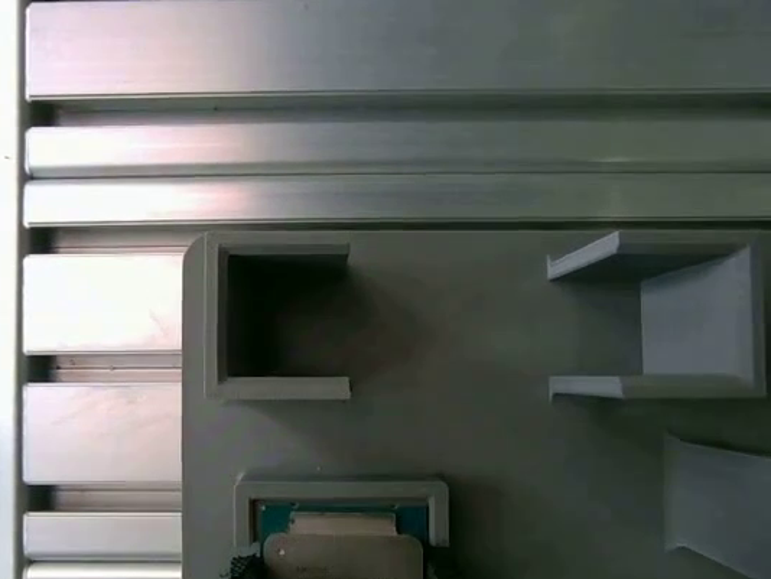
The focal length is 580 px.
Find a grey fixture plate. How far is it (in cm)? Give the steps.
Pixel: (456, 342)
Endpoints: (184, 459), (663, 459)
Apparent size = 663 - 184 = 479 px
Physical size ≈ 14.1 cm
Distance = focal length * physical size / apparent size = 580 * 14.1 / 479 = 17.1 cm
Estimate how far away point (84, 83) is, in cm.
17.8
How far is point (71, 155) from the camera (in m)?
0.179
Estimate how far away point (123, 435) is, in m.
0.176
